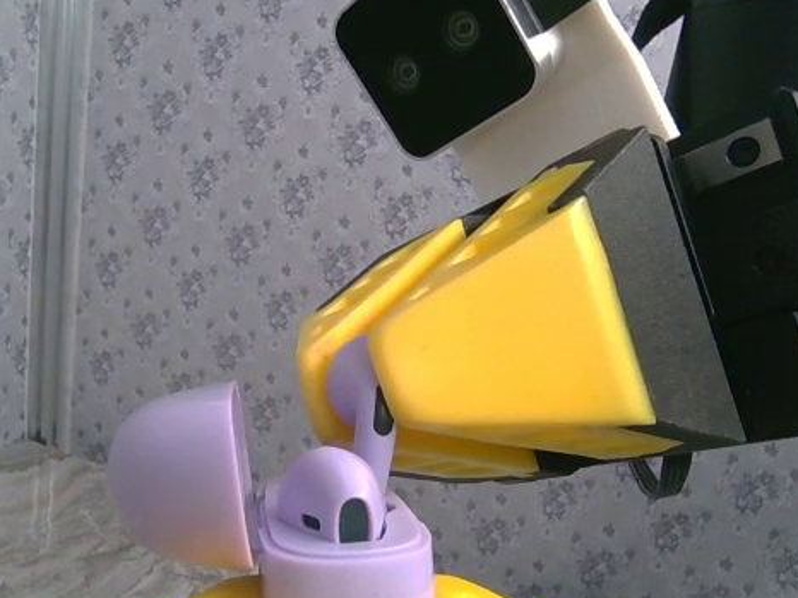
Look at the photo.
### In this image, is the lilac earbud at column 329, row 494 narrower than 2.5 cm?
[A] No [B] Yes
B

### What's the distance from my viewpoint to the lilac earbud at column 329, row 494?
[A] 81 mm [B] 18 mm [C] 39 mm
A

